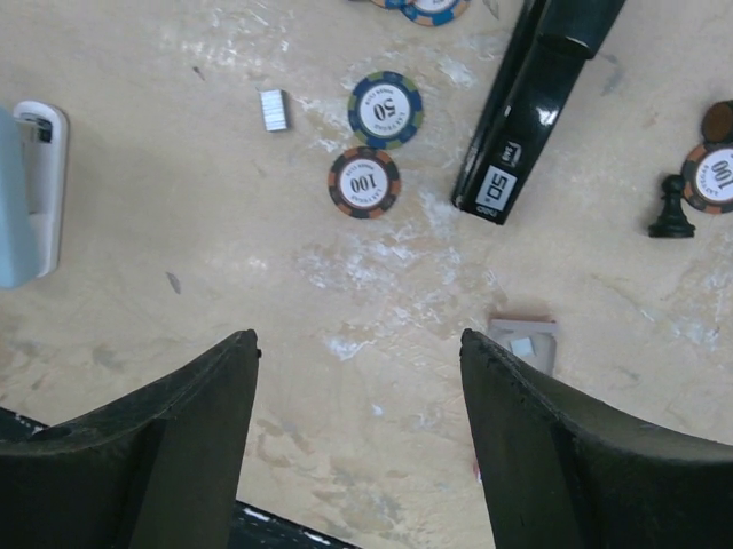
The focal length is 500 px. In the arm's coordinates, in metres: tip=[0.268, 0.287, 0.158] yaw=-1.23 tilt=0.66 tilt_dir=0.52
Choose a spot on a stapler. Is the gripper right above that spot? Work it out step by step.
Stapler: at (564, 28)
Where the gripper would land: (392, 284)
Gap right in the image ≈ 0.072 m
Gap up in the image ≈ 0.116 m
Image right, in the arm's axes = (cos(yaw), sin(yaw)) = (cos(-1.23), sin(-1.23)) = (0.334, -0.942)
Image up, in the arm's axes = (-sin(yaw), cos(yaw)) = (0.942, 0.334)
Move = gap right × image right + gap up × image up = 0.072 × (0.334, -0.942) + 0.116 × (0.942, 0.334) = (0.133, -0.029) m
Goal = tip + move = (0.268, 0.287) + (0.133, -0.029) = (0.401, 0.258) m
Length of the move = √(0.133² + (-0.029)²) = 0.136 m
Lined up (within 0.02 m)? 0.136 ≥ 0.02, so no
